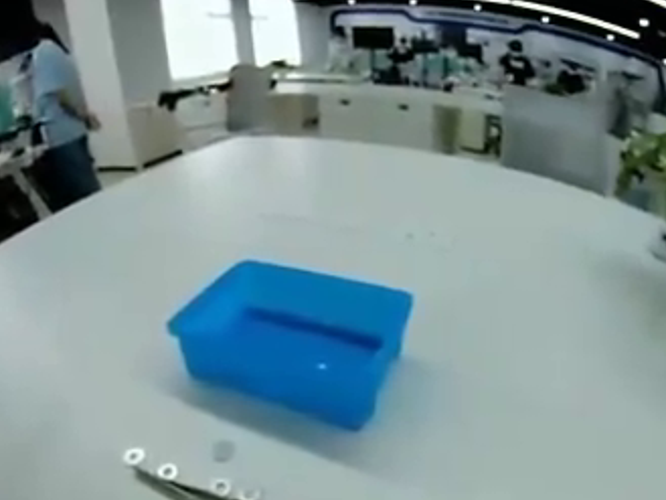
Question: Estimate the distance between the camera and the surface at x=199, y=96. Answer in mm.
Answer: 3251

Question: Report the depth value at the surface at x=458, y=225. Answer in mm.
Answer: 636

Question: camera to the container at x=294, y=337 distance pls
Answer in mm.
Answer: 376

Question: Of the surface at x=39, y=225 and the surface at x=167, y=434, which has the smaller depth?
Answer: surface at x=167, y=434

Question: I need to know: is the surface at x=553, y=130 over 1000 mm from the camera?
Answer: Yes

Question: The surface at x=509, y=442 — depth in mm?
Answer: 277

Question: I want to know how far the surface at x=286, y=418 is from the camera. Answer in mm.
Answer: 295

